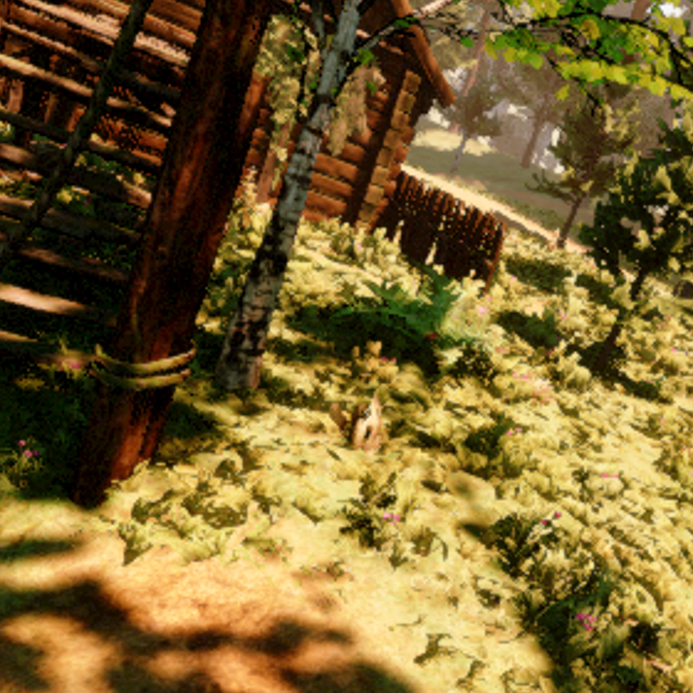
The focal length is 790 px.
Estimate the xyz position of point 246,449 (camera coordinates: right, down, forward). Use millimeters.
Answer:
(-555, 632, 4992)

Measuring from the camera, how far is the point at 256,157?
15636mm

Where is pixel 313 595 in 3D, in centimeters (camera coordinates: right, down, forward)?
(-14, 120, 387)

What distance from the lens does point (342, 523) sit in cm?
448

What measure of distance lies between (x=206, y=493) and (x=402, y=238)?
11.7 metres

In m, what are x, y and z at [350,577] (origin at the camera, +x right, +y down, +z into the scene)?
(0.04, 1.18, 4.03)

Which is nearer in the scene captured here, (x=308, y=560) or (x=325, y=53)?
(x=308, y=560)

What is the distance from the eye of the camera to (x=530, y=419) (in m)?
6.59

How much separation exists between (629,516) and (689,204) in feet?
16.1

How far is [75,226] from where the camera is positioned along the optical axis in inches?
231

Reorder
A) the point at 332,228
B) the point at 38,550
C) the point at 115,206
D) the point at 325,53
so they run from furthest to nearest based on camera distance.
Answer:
the point at 332,228 > the point at 115,206 > the point at 325,53 > the point at 38,550

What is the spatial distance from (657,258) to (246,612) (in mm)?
6862

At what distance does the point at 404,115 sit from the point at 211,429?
11.7 m

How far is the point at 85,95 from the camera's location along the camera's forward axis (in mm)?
6433

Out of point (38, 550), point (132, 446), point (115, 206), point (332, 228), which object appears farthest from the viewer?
point (332, 228)

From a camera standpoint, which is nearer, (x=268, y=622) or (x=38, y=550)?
(x=268, y=622)

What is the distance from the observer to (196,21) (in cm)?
1472

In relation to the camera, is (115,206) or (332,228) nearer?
(115,206)

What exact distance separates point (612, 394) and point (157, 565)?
6.29 metres

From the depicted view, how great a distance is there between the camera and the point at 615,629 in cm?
380

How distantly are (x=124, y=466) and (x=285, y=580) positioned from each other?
1.08 metres

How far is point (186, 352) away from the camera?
14.9ft

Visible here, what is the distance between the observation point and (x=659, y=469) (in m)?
6.93
